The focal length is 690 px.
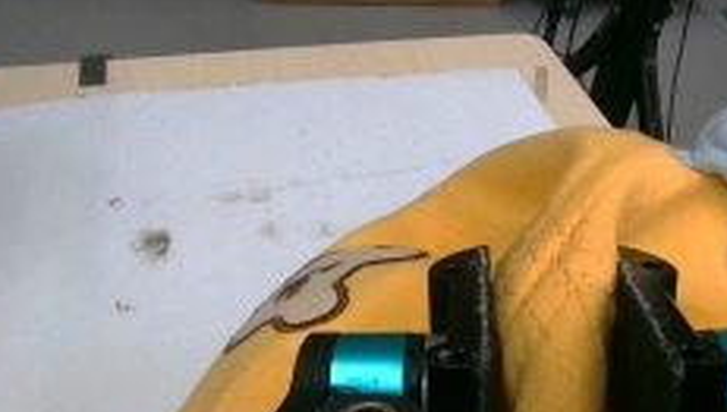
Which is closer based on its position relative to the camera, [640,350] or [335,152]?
[640,350]

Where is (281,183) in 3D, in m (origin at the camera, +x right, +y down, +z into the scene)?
(-0.059, -0.016, 0.537)

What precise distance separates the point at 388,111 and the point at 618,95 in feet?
3.35

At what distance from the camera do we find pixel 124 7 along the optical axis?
1.97 m

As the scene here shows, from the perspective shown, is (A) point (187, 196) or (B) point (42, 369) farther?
(A) point (187, 196)

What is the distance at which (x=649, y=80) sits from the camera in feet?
4.70

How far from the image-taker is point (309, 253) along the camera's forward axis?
0.48 m

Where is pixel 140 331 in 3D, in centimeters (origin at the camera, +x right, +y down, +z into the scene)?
(-13.2, 7.7, 43.3)

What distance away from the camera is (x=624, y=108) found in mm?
1466

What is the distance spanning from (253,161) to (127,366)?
195 millimetres

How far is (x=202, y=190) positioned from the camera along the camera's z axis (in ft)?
1.73

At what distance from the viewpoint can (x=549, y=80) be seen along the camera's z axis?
682 millimetres

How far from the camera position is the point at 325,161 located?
558mm

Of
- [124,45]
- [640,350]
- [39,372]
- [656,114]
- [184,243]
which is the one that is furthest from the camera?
[124,45]

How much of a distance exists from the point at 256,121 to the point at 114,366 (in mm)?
246

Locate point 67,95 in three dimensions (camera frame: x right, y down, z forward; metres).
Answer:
(-0.244, -0.090, 0.632)

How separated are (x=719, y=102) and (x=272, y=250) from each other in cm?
188.6

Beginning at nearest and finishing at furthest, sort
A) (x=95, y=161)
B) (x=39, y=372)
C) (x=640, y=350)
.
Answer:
(x=640, y=350) < (x=39, y=372) < (x=95, y=161)

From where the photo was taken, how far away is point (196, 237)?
494 mm

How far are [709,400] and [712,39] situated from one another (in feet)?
8.31

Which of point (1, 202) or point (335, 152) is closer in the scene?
point (1, 202)

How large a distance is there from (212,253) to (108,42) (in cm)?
152.4

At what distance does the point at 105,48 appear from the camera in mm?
1835
